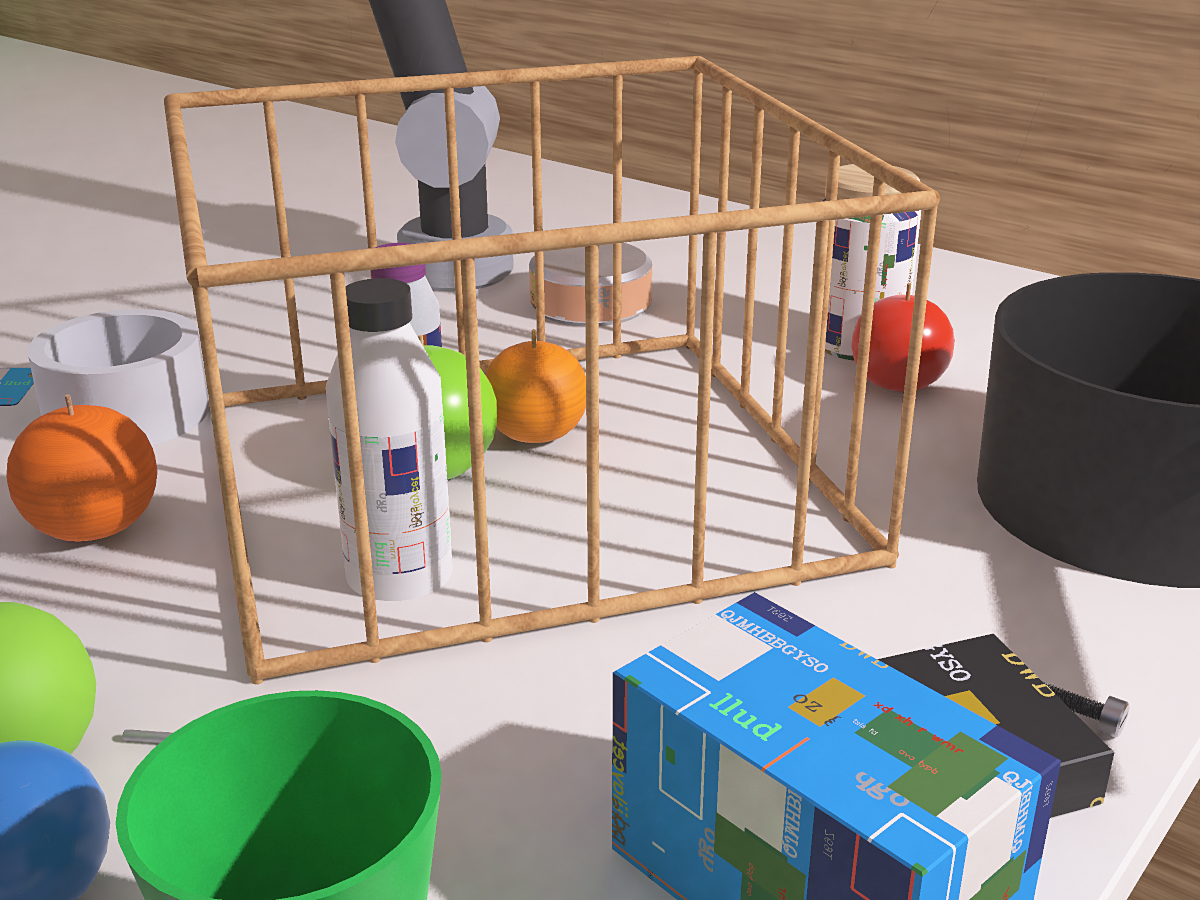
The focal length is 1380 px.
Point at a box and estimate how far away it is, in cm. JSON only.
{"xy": [815, 773], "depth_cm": 41.7}
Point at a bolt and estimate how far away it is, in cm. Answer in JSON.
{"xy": [1100, 712], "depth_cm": 55.5}
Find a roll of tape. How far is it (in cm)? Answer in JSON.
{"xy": [127, 389], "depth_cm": 76.1}
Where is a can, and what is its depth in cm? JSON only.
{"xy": [571, 284], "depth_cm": 91.6}
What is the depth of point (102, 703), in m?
0.576
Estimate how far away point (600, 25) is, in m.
1.190
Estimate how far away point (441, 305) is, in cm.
96.7
